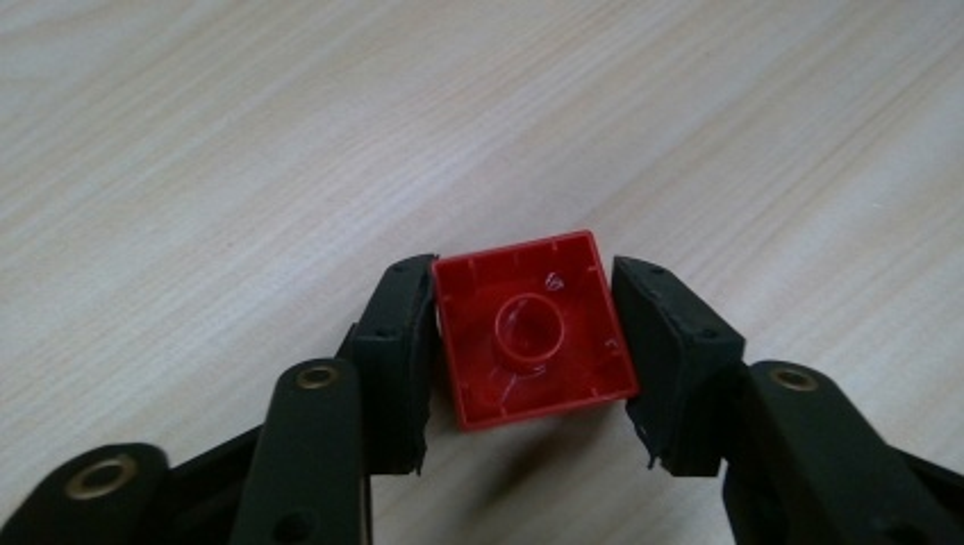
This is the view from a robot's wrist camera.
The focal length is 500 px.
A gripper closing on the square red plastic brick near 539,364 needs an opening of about 3.1 centimetres.
